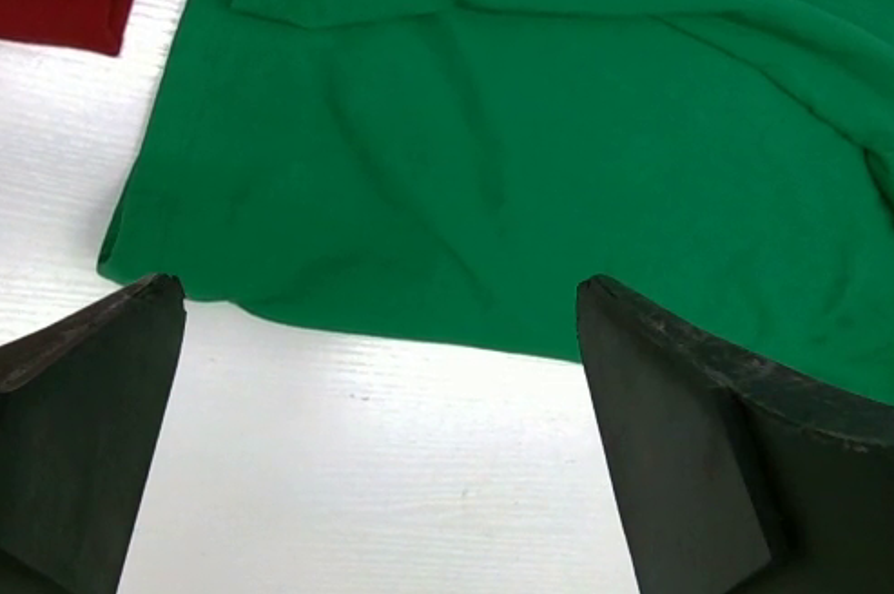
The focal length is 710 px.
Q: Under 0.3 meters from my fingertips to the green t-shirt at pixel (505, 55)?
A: yes
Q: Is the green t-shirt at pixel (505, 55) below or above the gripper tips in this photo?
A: above
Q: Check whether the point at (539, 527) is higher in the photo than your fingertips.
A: no
